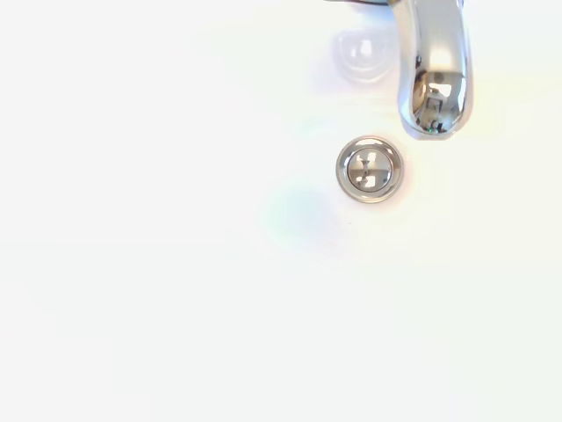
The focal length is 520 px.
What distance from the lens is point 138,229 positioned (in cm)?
45.2

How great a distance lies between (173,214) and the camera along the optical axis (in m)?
0.451

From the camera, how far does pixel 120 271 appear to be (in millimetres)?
449

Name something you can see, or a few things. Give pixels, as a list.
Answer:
- chrome drain [370, 169]
- spout [432, 83]
